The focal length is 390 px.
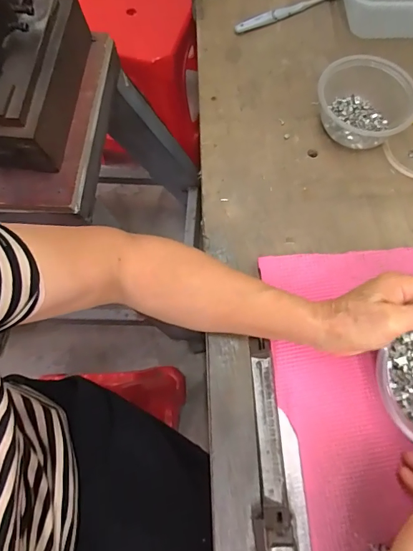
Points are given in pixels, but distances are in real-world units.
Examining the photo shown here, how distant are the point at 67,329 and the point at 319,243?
0.852 m

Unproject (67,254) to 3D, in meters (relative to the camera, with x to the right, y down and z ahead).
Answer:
(-0.117, -0.023, 0.350)

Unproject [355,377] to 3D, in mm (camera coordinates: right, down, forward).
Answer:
(144, 92, 376)

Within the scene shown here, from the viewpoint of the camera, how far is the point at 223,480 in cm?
37.8

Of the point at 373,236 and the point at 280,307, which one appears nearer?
the point at 280,307

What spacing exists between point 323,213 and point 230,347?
0.182m

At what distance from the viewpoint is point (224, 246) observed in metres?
0.429

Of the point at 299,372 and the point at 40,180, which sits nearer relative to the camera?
the point at 299,372

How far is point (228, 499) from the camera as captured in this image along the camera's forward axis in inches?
14.68

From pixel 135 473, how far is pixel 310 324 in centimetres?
30.7

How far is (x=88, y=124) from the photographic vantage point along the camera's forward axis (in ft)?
1.727

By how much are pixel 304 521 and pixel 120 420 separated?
0.911ft

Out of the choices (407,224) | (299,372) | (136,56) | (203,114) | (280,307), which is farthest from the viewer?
(136,56)

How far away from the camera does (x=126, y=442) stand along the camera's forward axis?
0.533m

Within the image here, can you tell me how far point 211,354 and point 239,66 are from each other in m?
0.375

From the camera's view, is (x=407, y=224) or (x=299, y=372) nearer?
(x=299, y=372)

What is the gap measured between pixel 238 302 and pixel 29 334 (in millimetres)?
901

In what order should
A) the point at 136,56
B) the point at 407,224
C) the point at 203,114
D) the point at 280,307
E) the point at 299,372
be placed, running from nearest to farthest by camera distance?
the point at 280,307 < the point at 299,372 < the point at 407,224 < the point at 203,114 < the point at 136,56

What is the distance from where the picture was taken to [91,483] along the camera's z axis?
0.508 m

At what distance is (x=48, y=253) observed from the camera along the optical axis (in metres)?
0.337

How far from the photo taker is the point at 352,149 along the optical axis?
1.467 feet

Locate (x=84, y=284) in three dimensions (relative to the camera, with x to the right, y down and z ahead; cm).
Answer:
(-10.2, 0.3, 35.0)

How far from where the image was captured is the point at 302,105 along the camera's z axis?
0.470m
